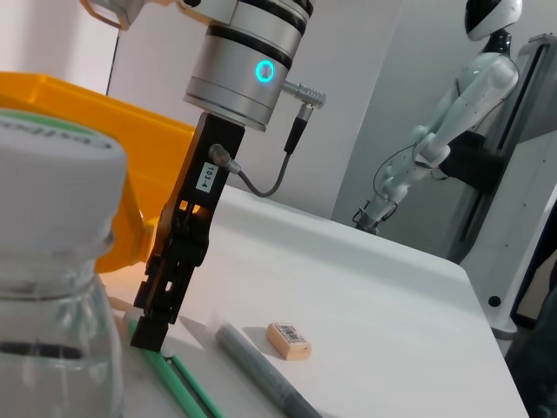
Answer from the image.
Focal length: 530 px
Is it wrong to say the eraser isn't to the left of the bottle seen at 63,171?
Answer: No
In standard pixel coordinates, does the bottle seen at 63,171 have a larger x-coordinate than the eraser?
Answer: No
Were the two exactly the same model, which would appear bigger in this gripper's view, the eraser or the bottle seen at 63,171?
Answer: The bottle
